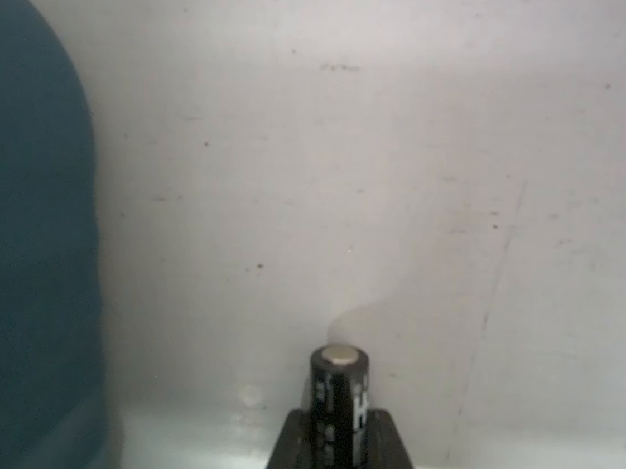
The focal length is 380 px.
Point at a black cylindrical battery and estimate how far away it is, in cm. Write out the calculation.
Location: (340, 362)
Endpoints: (310, 429), (365, 429)
Apparent size = 365 - 310 = 55 px
Physical size ≈ 1.2 cm
Distance = focal length · physical size / apparent size = 380 · 1.2 / 55 = 8.3 cm
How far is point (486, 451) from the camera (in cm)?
9.7
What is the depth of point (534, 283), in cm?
9.0
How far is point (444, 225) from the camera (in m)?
0.089
